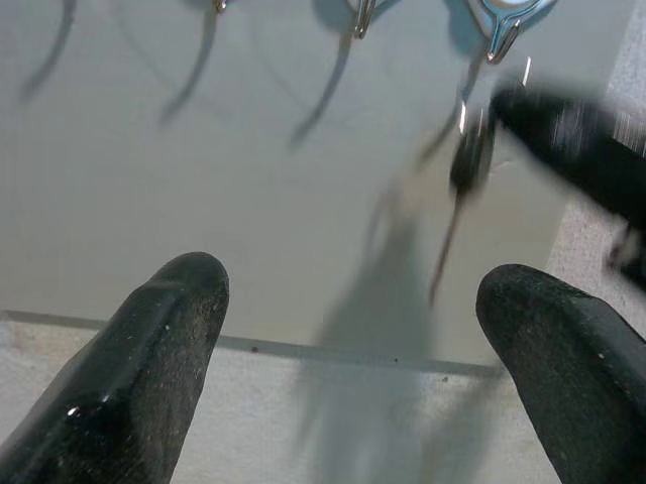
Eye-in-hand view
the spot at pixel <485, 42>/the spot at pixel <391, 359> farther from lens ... the spot at pixel <391, 359>
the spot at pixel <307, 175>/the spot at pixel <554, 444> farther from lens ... the spot at pixel <307, 175>
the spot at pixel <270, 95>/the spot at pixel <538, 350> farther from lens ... the spot at pixel <270, 95>
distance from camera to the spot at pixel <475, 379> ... 9.9 inches
